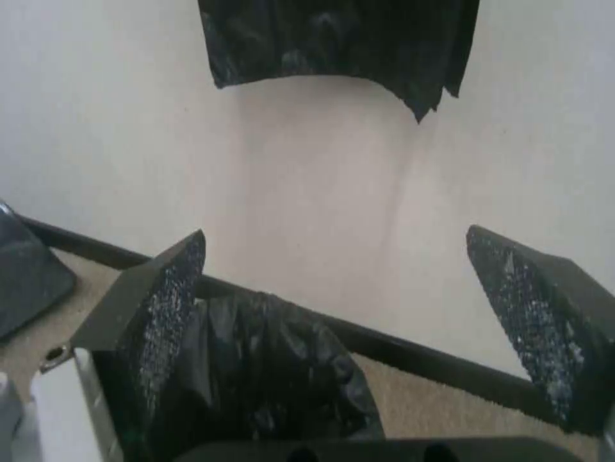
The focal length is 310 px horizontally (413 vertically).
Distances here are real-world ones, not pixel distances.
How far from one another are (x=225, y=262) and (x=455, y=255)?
424mm

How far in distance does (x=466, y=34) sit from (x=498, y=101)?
122 mm

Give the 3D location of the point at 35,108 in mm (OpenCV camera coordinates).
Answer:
(-512, -172, 579)

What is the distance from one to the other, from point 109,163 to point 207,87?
270 mm

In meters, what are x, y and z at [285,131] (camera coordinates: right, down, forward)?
(-0.035, -0.112, 0.471)

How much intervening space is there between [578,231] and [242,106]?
1.561ft

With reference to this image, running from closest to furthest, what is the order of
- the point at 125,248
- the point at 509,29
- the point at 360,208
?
the point at 509,29, the point at 360,208, the point at 125,248

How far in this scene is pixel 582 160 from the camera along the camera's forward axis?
0.360 meters

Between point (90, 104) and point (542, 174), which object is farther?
point (90, 104)

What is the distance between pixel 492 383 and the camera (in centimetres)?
54.5

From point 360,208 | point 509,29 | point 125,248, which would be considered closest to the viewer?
point 509,29

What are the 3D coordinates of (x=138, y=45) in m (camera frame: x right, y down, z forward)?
(-0.255, -0.208, 0.463)

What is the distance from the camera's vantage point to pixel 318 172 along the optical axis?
487mm

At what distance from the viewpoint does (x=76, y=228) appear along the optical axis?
71.5 cm

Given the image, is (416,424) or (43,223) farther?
(43,223)

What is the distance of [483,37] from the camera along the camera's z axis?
0.336 m

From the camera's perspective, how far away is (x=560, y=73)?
329mm

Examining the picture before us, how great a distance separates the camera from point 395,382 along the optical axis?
0.580 metres

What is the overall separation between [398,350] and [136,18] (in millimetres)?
591

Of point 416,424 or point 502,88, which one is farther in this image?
point 416,424

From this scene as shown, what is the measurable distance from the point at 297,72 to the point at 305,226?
0.220 meters

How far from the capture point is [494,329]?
51.2cm

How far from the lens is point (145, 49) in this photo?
0.463 m
